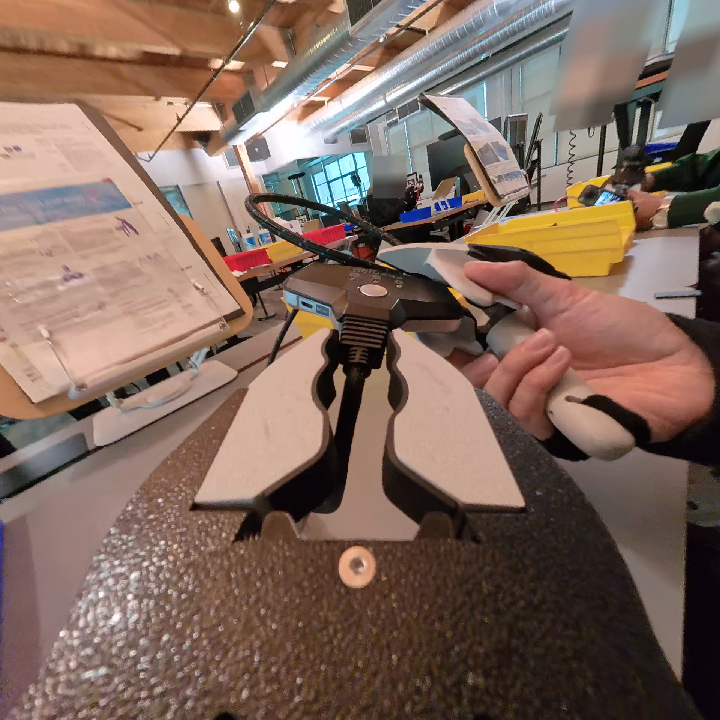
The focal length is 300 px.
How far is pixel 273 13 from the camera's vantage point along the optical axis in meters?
3.94

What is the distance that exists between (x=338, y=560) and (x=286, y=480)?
22mm

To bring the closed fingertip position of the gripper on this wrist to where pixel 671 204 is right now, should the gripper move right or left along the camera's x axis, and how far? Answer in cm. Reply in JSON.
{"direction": "right", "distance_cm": 74.0}

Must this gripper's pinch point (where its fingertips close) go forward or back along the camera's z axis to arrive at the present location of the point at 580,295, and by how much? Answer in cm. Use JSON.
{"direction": "forward", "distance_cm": 2.0}

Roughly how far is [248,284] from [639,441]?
6.585ft

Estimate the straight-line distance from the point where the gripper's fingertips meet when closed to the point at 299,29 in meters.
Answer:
6.29

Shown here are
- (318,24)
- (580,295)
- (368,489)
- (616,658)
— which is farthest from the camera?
(318,24)

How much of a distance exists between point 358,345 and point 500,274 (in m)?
0.10

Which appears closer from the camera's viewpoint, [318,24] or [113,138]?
[113,138]

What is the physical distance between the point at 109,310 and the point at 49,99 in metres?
6.39

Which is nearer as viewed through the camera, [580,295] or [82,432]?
[580,295]

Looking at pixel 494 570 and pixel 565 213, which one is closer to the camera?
pixel 494 570

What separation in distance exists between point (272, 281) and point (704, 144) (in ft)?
15.81

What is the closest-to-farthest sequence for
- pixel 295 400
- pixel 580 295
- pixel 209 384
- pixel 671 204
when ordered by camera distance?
1. pixel 295 400
2. pixel 580 295
3. pixel 209 384
4. pixel 671 204

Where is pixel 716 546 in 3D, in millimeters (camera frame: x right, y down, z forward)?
(262, 137, 222)

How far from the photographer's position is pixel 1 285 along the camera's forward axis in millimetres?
369

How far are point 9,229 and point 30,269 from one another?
59 mm

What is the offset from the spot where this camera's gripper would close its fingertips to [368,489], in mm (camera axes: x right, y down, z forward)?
(7, 123, 119)

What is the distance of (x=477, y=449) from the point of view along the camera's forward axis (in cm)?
7.4

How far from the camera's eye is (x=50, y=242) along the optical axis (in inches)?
16.11

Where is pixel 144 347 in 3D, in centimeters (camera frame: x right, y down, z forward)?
(-30.2, -1.7, 42.4)

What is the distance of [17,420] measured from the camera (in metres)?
2.63

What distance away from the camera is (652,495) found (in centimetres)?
20.1

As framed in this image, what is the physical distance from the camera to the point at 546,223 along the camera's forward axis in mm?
762

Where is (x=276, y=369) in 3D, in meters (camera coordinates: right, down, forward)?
(-0.028, 0.003, 0.101)

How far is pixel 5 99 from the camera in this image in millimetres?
3699

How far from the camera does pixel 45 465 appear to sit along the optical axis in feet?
1.42
